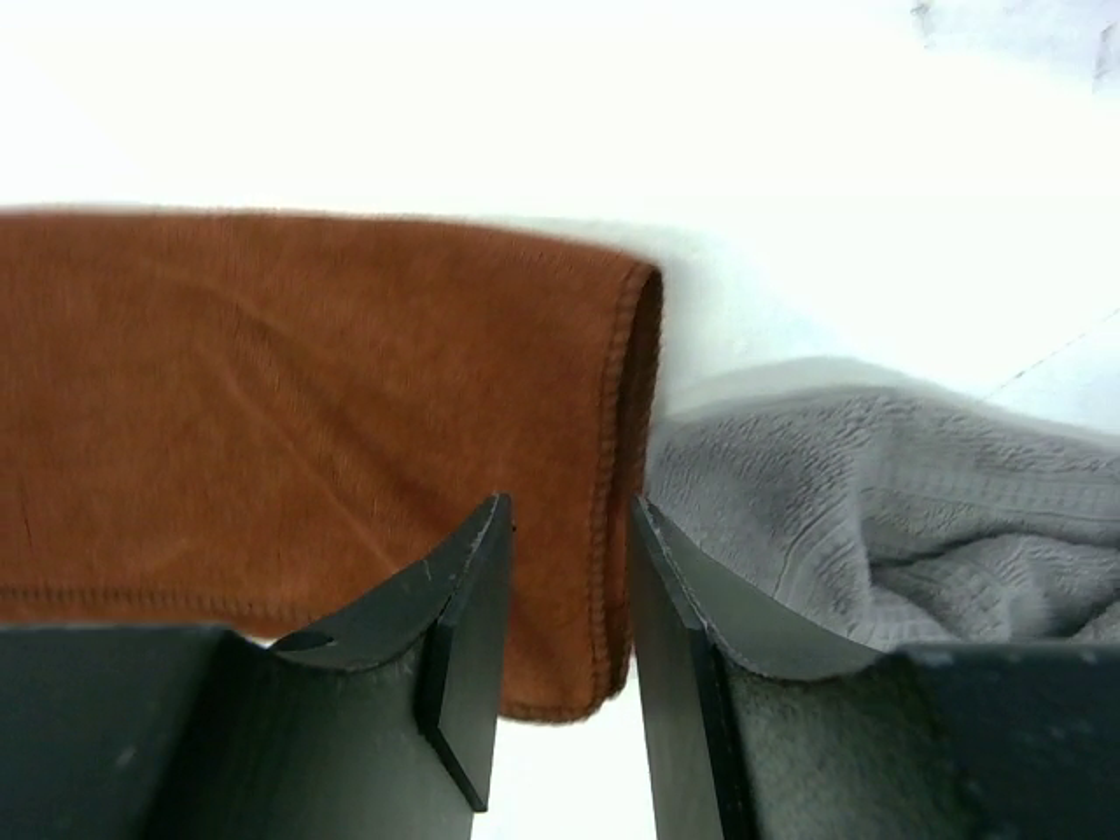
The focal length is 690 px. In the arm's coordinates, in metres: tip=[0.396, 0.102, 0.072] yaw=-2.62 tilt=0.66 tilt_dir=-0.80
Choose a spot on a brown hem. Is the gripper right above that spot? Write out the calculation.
Brown hem: at (263, 385)
Going straight down, the gripper lands at: (598, 459)
Error right in the picture ~ -0.106 m
Error up in the picture ~ 0.016 m
Picture right, in the arm's axes = (cos(yaw), sin(yaw)) = (cos(-2.62), sin(-2.62)) = (-0.867, -0.498)
Picture up, in the arm's axes = (-sin(yaw), cos(yaw)) = (0.498, -0.867)
Move = error right * picture right + error up * picture up = -0.106 * (-0.867, -0.498) + 0.016 * (0.498, -0.867) = (0.100, 0.039) m
Target = tip + move = (0.396, 0.102) + (0.100, 0.039) = (0.496, 0.141) m
Distance to move = sqrt(0.100**2 + 0.039**2) = 0.107 m
Lined up (within 0.02 m)? 0.107 >= 0.02, so no
